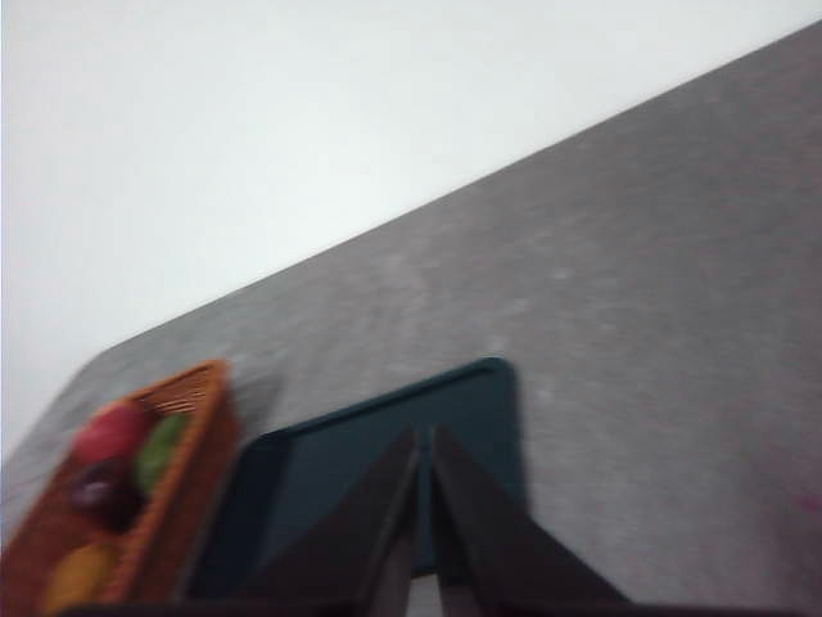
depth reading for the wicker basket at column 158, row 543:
17 inches
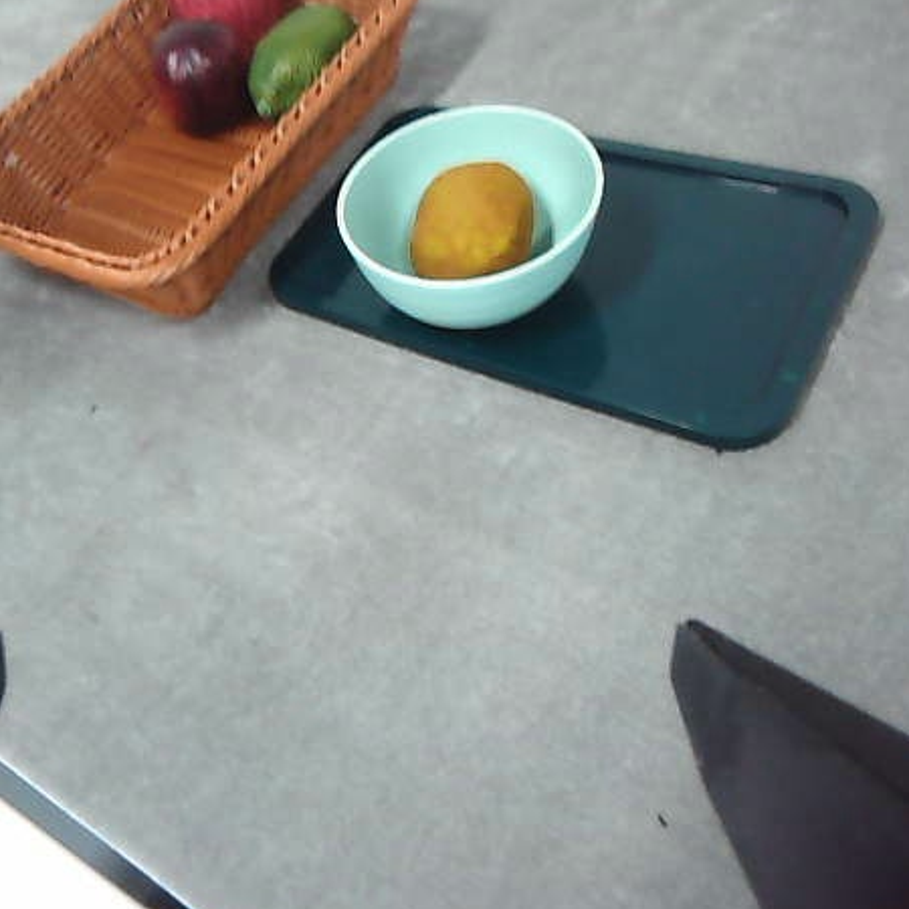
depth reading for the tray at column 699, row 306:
16 inches
